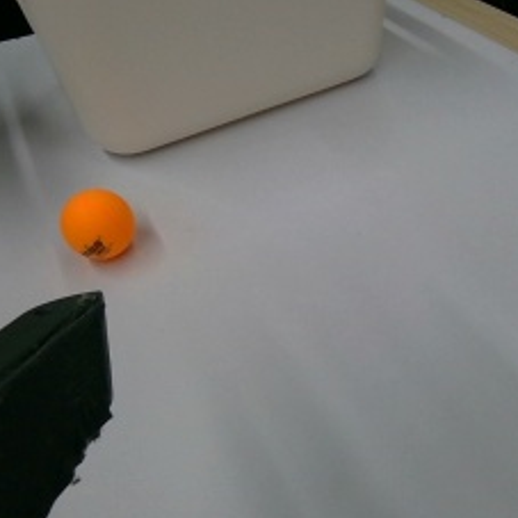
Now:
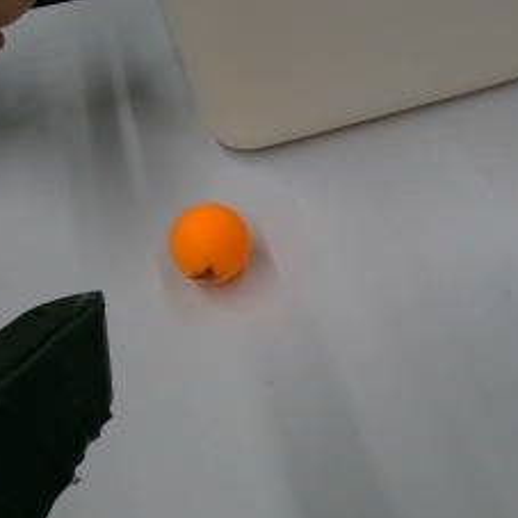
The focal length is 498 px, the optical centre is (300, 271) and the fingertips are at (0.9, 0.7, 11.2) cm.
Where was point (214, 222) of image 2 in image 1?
[99, 202]
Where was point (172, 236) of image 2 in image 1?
[63, 219]
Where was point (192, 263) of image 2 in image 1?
[83, 239]
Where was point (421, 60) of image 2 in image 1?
[270, 63]
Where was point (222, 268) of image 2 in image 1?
[110, 240]
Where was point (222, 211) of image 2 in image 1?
[107, 194]
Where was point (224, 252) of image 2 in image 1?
[111, 227]
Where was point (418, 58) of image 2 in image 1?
[267, 61]
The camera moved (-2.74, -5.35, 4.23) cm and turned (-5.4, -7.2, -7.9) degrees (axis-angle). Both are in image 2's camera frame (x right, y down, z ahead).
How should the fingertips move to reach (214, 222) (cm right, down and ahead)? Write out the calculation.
Match in image 1: (99, 202)
Lens distortion: small
With the camera's turn undone = (99, 202) rotated by (5.4, 7.2, 7.9) degrees = (179, 135)
Parallax in y = 135 - 222 = -87 px
Pixels from centre = 135 - 271 = -136 px
Depth = (focal length * move down - pixels from centre * move ahead) / parallax = (498 * (-5.35) - (-136) * 4.23) / (-87) = (-2664.3 - (-575.28)) / (-87) = -2089.02 / (-87) = 24.0 cm
Right of the camera = (x - centre x) * depth / focal length = (214 - 300) * 24.0 / 498 = -4.1 cm
Down from the camera = (y - centre y) * depth / focal length = (222 - 271) * 24.0 / 498 = -2.4 cm
From the fingertips = (right, down, depth) - fingertips = (-4.1, -2.4, 24.0) - (0.9, 0.7, 11.2) = (-5.0, -3.1, 12.8) cm
Between the fingers? no
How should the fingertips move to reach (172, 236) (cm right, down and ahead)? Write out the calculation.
Match in image 1: (63, 219)
Lens distortion: small
With the camera's turn undone = (63, 219) rotated by (5.4, 7.2, 7.9) degrees = (144, 148)
Parallax in y = 148 - 236 = -88 px
Pixels from centre = 148 - 271 = -123 px
Depth = (focal length * move down - pixels from centre * move ahead) / parallax = (498 * (-5.35) - (-123) * 4.23) / (-88) = (-2664.3 - (-520.29)) / (-88) = -2144.01 / (-88) = 24.4 cm
Right of the camera = (x - centre x) * depth / focal length = (172 - 300) * 24.4 / 498 = -6.3 cm
Down from the camera = (y - centre y) * depth / focal length = (236 - 271) * 24.4 / 498 = -1.7 cm
From the fingertips = (right, down, depth) - fingertips = (-6.3, -1.7, 24.4) - (0.9, 0.7, 11.2) = (-7.2, -2.4, 13.2) cm
Between the fingers? no
